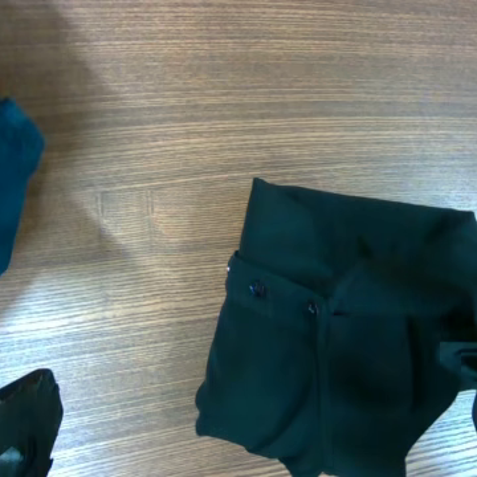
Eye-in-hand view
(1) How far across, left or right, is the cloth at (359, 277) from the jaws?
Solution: 0.056 m right.
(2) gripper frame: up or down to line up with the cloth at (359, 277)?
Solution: Down.
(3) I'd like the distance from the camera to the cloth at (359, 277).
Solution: 0.271 m.
